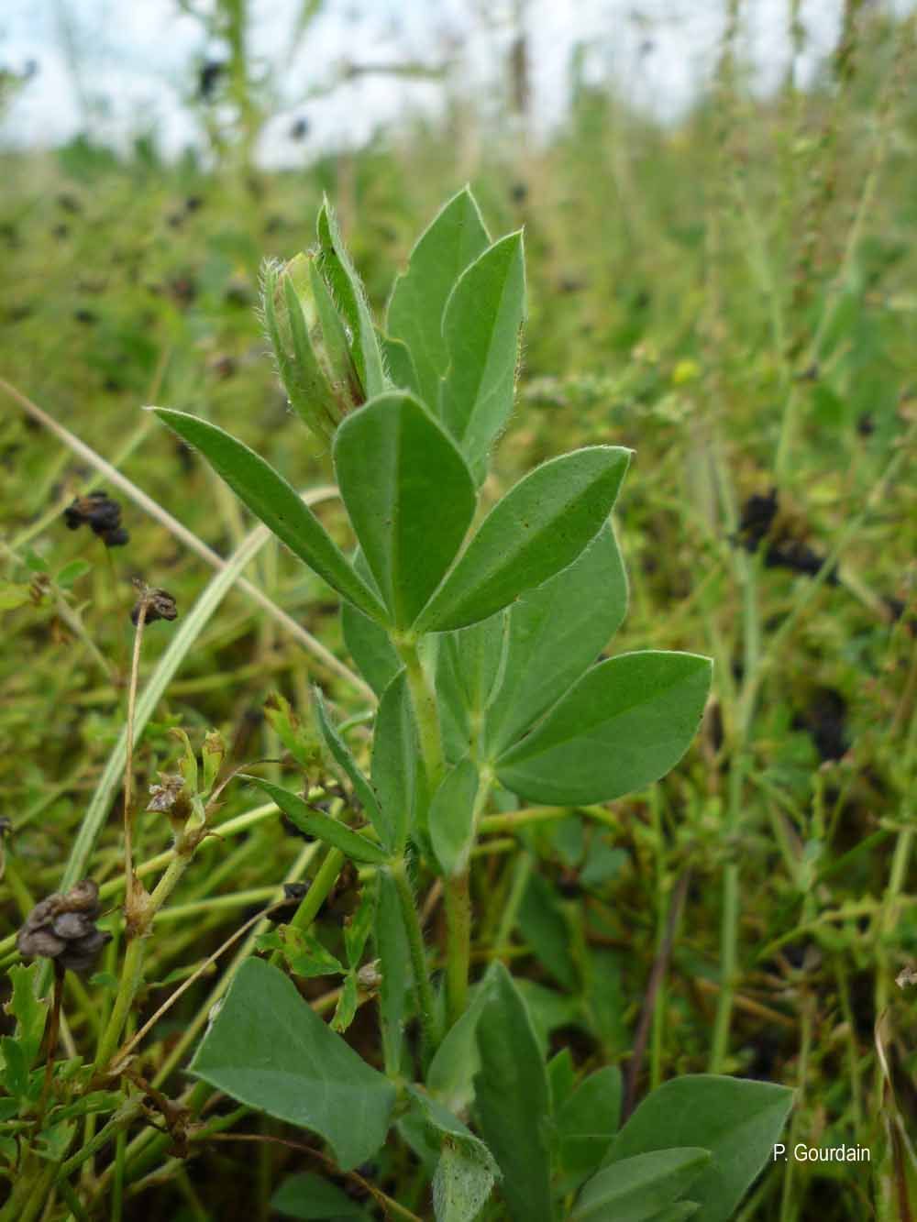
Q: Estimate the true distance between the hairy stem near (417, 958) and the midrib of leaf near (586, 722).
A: approximately 1.0in
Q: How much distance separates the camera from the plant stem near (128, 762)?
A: approximately 5.3in
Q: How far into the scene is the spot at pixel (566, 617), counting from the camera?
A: approximately 5.5in
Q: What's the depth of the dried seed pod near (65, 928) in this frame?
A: approximately 4.8in
